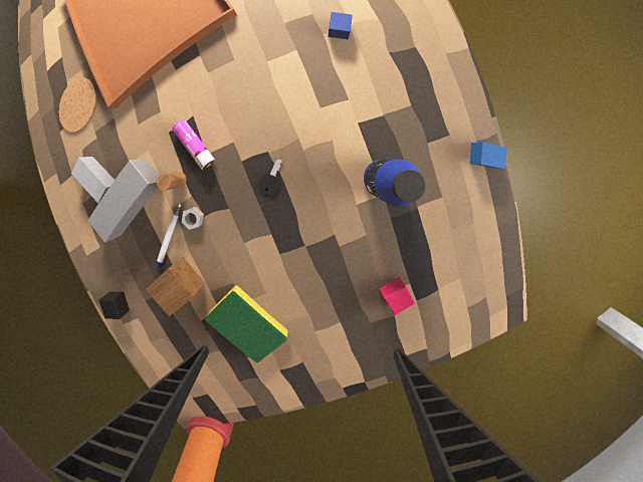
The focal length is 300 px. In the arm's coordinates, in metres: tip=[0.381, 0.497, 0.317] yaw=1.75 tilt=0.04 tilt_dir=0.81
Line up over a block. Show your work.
Block: pixel (175, 286)
Going straight down, the gripper lands at: (306, 236)
Offset right in the image ≈ -0.172 m
Offset up in the image ≈ -0.054 m
Image right, in the arm's axes = (cos(yaw), sin(yaw)) = (cos(1.75), sin(1.75)) = (-0.178, 0.984)
Image up, in the arm's axes = (-sin(yaw), cos(yaw)) = (-0.984, -0.178)
Move = offset right × image right + offset up × image up = -0.172 × (-0.178, 0.984) + (-0.054) × (-0.984, -0.178) = (0.084, -0.160) m
New position = tip + move = (0.381, 0.497) + (0.084, -0.160) = (0.465, 0.337) m
Length of the move = √(0.084² + (-0.160)²) = 0.181 m
Lined up before moving (within 0.02 m)? 0.181 ≥ 0.02, so no
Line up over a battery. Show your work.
Battery: pixel (193, 144)
Going straight down, the gripper lands at: (306, 236)
Offset right in the image ≈ -0.141 m
Offset up in the image ≈ 0.125 m
Image right, in the arm's axes = (cos(yaw), sin(yaw)) = (cos(1.75), sin(1.75)) = (-0.178, 0.984)
Image up, in the arm's axes = (-sin(yaw), cos(yaw)) = (-0.984, -0.178)
Move = offset right × image right + offset up × image up = -0.141 × (-0.178, 0.984) + 0.125 × (-0.984, -0.178) = (-0.098, -0.161) m
New position = tip + move = (0.381, 0.497) + (-0.098, -0.161) = (0.283, 0.336) m
Length of the move = √((-0.098)² + (-0.161)²) = 0.188 m
Lined up before moving (within 0.02 m)? 0.188 ≥ 0.02, so no
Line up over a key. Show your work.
Key: pixel (270, 180)
Going straight down, the gripper lands at: (306, 236)
Offset right in the image ≈ -0.045 m
Offset up in the image ≈ 0.074 m
Image right, in the arm's axes = (cos(yaw), sin(yaw)) = (cos(1.75), sin(1.75)) = (-0.178, 0.984)
Image up, in the arm's axes = (-sin(yaw), cos(yaw)) = (-0.984, -0.178)
Move = offset right × image right + offset up × image up = -0.045 × (-0.178, 0.984) + 0.074 × (-0.984, -0.178) = (-0.065, -0.057) m
New position = tip + move = (0.381, 0.497) + (-0.065, -0.057) = (0.316, 0.440) m
Length of the move = √((-0.065)² + (-0.057)²) = 0.086 m
Lined up before moving (within 0.02 m)? 0.086 ≥ 0.02, so no
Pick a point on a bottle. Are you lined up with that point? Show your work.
Bottle: pixel (394, 181)
Going straight down, the gripper lands at: (306, 236)
Offset right in the image ≈ 0.083 m
Offset up in the image ≈ 0.080 m
Image right, in the arm's axes = (cos(yaw), sin(yaw)) = (cos(1.75), sin(1.75)) = (-0.178, 0.984)
Image up, in the arm's axes = (-sin(yaw), cos(yaw)) = (-0.984, -0.178)
Move = offset right × image right + offset up × image up = 0.083 × (-0.178, 0.984) + 0.080 × (-0.984, -0.178) = (-0.093, 0.067) m
New position = tip + move = (0.381, 0.497) + (-0.093, 0.067) = (0.288, 0.564) m
Length of the move = √((-0.093)² + 0.067²) = 0.115 m
Lined up (within 0.02 m)? 0.115 ≥ 0.02, so no
